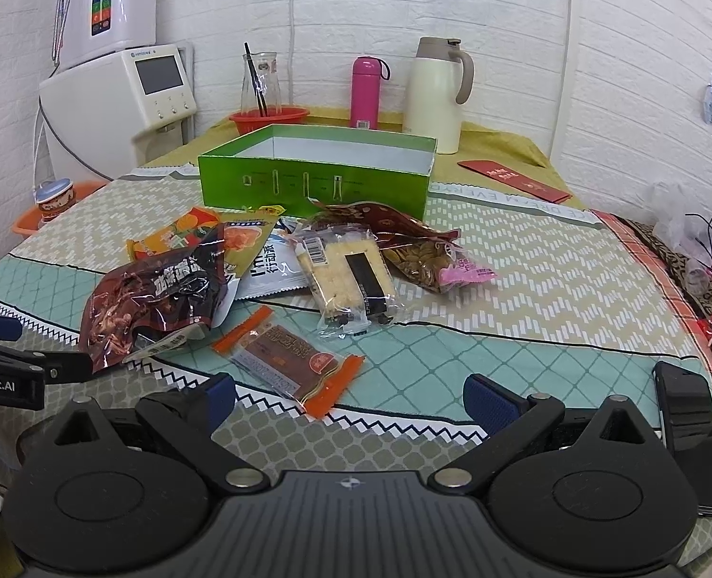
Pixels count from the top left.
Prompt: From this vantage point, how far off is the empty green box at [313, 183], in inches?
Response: I'd say 14.6 inches.

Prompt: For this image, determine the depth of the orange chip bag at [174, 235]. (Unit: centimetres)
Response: The depth is 29.5 centimetres.

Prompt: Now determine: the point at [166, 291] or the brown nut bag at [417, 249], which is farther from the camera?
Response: The brown nut bag at [417, 249] is farther.

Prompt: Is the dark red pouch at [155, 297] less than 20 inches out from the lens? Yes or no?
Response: yes

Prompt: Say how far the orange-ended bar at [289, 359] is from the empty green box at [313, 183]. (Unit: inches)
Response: They're about 8.6 inches apart.

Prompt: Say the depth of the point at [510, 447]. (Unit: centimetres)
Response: I'd say 6.5 centimetres.

